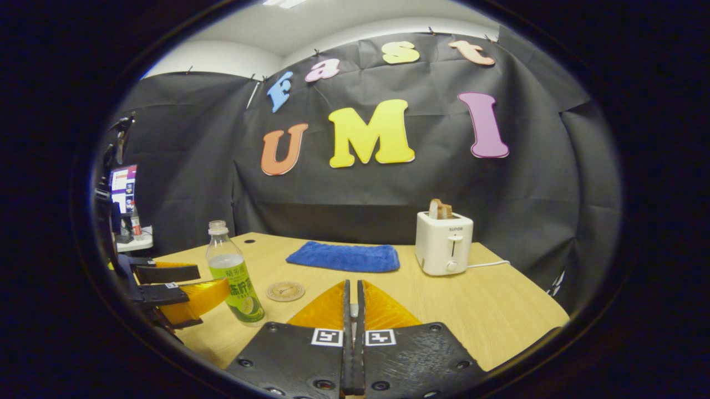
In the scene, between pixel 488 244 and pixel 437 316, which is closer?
pixel 437 316

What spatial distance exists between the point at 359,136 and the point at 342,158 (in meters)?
0.128

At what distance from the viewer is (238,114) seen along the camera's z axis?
0.925 metres

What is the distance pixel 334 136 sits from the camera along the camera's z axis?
2.362 feet

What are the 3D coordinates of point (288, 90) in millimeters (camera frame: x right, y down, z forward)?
(-440, -829, 834)

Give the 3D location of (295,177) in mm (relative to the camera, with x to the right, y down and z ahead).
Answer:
(-291, -145, 789)

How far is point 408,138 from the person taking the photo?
0.597m

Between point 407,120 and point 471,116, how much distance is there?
252 mm

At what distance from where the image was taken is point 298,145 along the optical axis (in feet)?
2.595

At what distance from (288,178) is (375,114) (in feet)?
1.712

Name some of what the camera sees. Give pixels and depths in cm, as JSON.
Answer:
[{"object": "blue cloth", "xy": [344, 258], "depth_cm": 52.2}, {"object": "coaster", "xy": [284, 291], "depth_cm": 33.1}, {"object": "toaster", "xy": [443, 249], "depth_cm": 37.7}]

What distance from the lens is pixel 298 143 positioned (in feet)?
2.595

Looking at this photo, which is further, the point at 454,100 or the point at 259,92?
the point at 259,92

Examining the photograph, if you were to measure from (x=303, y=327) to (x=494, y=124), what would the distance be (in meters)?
0.742

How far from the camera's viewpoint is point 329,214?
72.9cm

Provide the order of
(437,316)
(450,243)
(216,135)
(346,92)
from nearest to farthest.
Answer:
1. (437,316)
2. (450,243)
3. (346,92)
4. (216,135)

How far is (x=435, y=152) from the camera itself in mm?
557

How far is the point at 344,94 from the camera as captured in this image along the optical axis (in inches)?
27.08
